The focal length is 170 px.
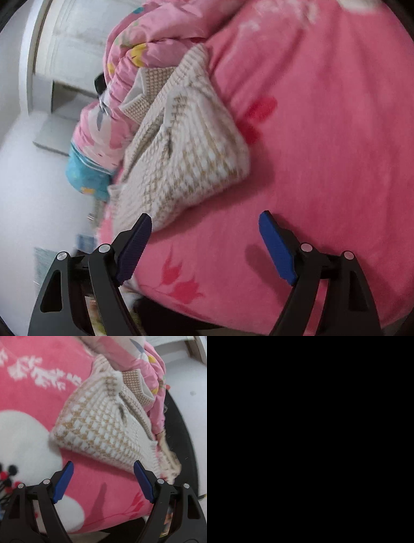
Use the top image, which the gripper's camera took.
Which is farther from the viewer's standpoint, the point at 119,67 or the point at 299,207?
the point at 119,67

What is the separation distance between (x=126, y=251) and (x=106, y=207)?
1.15m

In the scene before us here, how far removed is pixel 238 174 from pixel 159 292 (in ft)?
0.60

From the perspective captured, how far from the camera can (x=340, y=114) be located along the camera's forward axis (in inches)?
2.64

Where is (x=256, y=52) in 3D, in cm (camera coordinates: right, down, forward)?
(5.5, -12.7, 14.5)

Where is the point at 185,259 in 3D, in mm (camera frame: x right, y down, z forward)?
(-21, 91, 146)

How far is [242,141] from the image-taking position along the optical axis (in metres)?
0.12

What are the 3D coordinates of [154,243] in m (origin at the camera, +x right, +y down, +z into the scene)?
(-0.075, 0.107, 0.209)

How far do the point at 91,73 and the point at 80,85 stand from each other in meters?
0.30

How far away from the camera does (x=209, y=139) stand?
0.12 meters

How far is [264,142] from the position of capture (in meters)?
0.11

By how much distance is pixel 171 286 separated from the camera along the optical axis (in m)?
0.15

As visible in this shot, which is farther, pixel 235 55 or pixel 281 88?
pixel 235 55

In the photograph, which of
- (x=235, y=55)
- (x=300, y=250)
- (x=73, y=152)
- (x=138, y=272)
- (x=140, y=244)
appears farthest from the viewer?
(x=73, y=152)

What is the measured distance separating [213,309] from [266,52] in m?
0.24

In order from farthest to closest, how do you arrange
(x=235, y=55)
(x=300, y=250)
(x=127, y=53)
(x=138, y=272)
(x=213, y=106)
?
(x=127, y=53) > (x=138, y=272) > (x=235, y=55) > (x=213, y=106) > (x=300, y=250)

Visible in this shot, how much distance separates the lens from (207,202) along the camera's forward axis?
14.4cm

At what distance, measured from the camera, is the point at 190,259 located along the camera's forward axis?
0.14m

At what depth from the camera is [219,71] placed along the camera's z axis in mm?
189

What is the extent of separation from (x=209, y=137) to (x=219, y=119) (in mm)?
18

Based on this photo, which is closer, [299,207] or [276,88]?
[299,207]

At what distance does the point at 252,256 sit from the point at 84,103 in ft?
12.01

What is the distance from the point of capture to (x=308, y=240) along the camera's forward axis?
68mm
